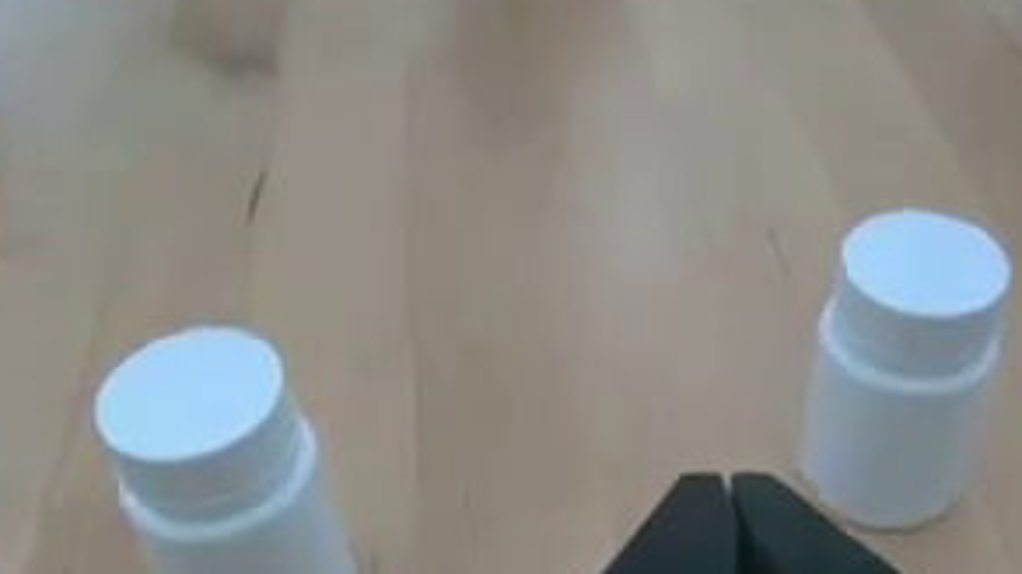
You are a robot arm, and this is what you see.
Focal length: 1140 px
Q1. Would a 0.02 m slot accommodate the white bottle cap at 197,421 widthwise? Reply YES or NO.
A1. NO

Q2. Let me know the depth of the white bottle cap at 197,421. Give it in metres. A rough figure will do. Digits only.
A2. 0.21

